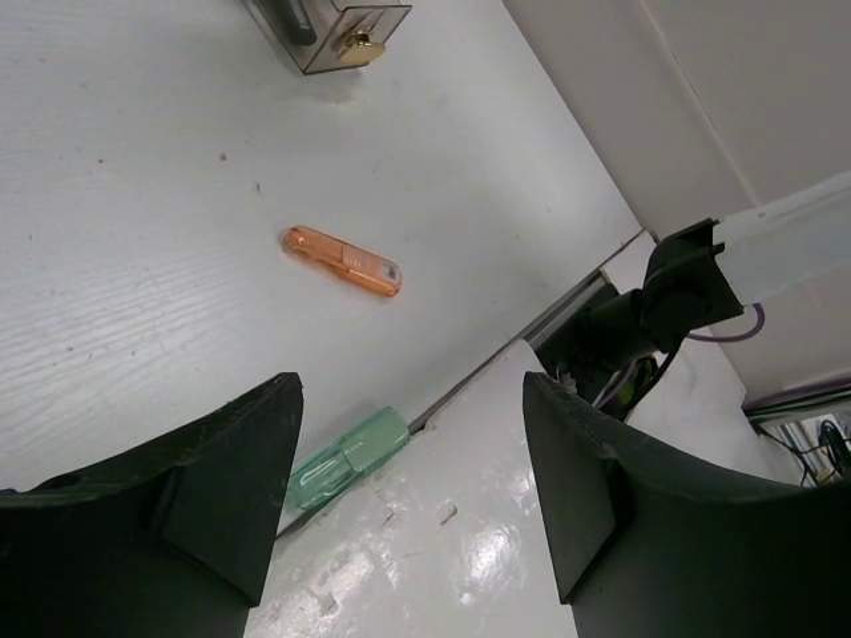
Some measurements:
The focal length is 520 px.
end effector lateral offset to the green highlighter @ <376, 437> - Left 24 millimeters.
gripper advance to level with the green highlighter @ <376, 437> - 60 millimeters.
